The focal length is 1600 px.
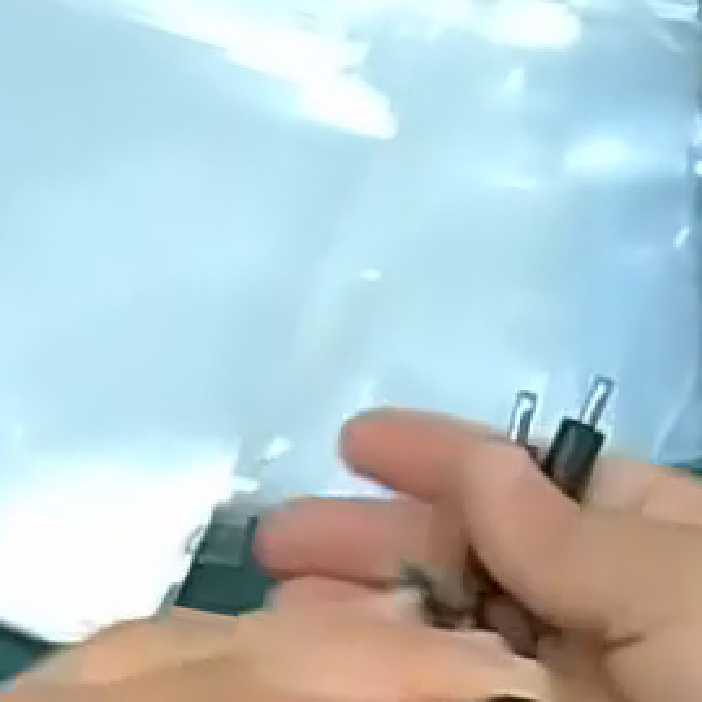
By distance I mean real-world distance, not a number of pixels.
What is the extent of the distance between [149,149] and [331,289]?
0.187ft

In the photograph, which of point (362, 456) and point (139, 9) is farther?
point (139, 9)

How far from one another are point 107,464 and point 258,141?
0.088 m

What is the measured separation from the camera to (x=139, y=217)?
37.8 cm

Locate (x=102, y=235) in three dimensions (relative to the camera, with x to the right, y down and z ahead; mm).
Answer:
(-57, -27, 376)

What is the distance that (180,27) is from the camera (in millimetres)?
400

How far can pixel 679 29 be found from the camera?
16.12 inches

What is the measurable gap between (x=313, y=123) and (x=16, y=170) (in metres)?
0.070

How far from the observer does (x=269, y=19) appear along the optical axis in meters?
0.399

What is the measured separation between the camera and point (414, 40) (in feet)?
1.294

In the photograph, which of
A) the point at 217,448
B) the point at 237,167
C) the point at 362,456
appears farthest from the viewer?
the point at 237,167

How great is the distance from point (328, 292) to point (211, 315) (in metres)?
0.027

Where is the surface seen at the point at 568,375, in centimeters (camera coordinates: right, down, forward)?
(5.0, 0.6, 36.8)

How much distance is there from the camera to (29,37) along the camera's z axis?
398mm

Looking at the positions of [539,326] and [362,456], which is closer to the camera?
[362,456]

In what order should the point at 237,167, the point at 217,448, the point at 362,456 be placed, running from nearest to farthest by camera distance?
the point at 362,456 < the point at 217,448 < the point at 237,167

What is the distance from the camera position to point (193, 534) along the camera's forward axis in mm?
338

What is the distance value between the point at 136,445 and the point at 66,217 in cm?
6.1

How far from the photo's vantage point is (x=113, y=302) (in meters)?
0.368

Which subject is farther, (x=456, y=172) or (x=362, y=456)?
(x=456, y=172)

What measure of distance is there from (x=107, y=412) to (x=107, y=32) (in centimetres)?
10.2

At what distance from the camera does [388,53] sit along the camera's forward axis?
39.2 cm

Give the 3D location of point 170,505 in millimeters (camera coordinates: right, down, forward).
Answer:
(-37, 31, 343)
